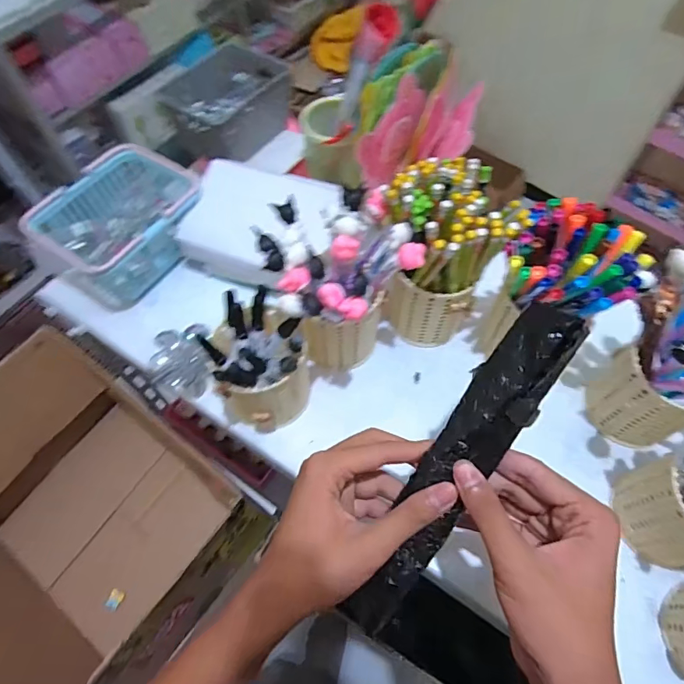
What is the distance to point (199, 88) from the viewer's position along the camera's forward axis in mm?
580

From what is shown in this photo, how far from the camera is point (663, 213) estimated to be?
151.1 cm

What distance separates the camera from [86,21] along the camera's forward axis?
1112 mm

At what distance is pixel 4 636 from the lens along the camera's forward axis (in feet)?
2.000

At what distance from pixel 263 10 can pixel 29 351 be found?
1394 mm

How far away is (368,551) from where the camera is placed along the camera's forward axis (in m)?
0.286

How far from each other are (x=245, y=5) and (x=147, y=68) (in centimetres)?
39.2

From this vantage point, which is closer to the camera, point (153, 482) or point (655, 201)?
point (153, 482)

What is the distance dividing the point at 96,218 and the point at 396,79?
37.6cm

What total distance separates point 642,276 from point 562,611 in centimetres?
24.6

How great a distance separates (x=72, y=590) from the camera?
719 mm

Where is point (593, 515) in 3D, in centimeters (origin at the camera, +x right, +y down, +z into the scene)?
(15.0, 10.3, 27.3)

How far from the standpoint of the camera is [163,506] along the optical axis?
77.7cm

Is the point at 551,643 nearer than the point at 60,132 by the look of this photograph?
Yes

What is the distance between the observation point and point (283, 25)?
64.06 inches

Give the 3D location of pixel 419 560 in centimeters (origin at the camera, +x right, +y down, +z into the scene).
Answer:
(5.1, 14.5, 30.4)

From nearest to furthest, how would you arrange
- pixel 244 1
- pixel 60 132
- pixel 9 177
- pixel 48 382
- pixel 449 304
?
pixel 449 304
pixel 48 382
pixel 60 132
pixel 244 1
pixel 9 177

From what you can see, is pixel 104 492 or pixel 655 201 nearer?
pixel 104 492

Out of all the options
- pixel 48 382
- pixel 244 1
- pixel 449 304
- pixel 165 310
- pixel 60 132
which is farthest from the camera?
pixel 244 1

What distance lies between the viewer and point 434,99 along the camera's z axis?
0.418 meters

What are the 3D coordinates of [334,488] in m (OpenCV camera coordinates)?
(-0.005, 0.097, 0.303)

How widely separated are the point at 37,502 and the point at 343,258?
30.48 inches

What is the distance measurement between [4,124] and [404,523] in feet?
5.733
